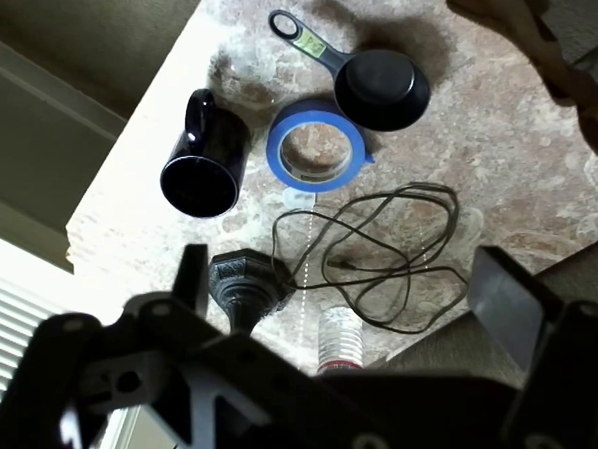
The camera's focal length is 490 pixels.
(1) If the black measuring cup seen at x=382, y=92 and the blue tape roll seen at x=276, y=152 were both pushed rightward across the camera's view, which of the black measuring cup seen at x=382, y=92 or the blue tape roll seen at x=276, y=152 would be in the lead?
Solution: the black measuring cup
(2) If the black measuring cup seen at x=382, y=92 were pushed straight away from the black mug seen at x=228, y=135, which way would it move from the camera's view, right or left?
Solution: right
